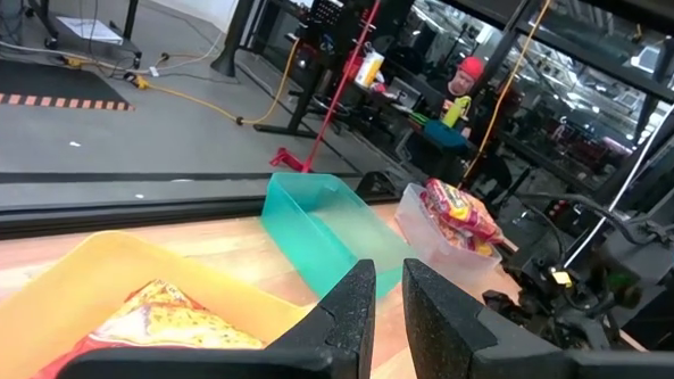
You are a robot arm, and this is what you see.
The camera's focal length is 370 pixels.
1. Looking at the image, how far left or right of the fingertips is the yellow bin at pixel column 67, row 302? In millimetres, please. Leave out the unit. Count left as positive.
+187
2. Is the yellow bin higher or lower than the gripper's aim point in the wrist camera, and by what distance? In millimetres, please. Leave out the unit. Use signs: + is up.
-76
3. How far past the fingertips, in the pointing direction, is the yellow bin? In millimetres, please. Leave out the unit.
95
